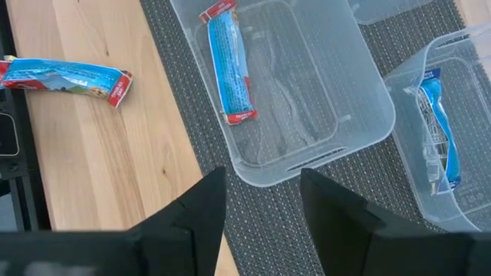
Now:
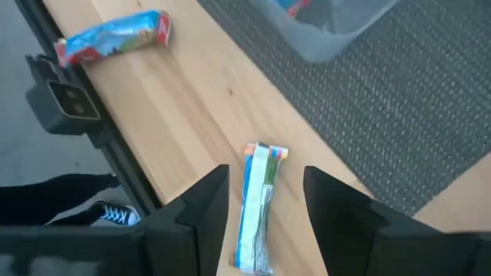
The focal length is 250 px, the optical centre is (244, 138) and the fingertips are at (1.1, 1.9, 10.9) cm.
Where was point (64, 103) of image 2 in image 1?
out of view
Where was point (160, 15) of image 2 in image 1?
[121, 76]
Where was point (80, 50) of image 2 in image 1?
[23, 79]
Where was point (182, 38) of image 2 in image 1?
[136, 99]
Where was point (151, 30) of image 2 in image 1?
[105, 91]
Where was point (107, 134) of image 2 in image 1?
[22, 170]
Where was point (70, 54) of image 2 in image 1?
[10, 80]
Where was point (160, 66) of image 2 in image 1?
[105, 118]
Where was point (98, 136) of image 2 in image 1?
[10, 169]
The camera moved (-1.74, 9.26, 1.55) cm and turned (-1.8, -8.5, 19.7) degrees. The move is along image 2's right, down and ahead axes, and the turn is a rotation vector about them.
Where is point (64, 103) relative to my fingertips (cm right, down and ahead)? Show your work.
In image 1: out of view, so can't triangulate
Depth ~ 22.4 cm
Right of the camera ~ -16.4 cm
Down from the camera ~ -3.2 cm
From the fingertips = (right, down, depth) - fingertips = (-16.4, -3.2, 22.4) - (1.1, 1.9, 10.9) = (-17.5, -5.1, 11.5) cm
Between the fingers? no
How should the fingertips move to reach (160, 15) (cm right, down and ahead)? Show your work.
In image 1: (121, 76)
Lens distortion: small
Corrected for the turn = (121, 76) rotated by (1.8, 8.5, -19.7) degrees = (149, 109)
Shift in y = 109 - 15 = 94 px
Pixels from centre = 109 - 138 = -29 px
Depth = (focal length * move down - pixels from centre * move ahead) / shift = (250 * 9.26 - (-29) * 1.55) / 94 = (2315 - (-44.95)) / 94 = 2359.95 / 94 = 25.1 cm
Right of the camera ~ -8.5 cm
Down from the camera ~ -12.5 cm
From the fingertips = (right, down, depth) - fingertips = (-8.5, -12.5, 25.1) - (1.1, 1.9, 10.9) = (-9.6, -14.4, 14.2) cm
Between the fingers? no
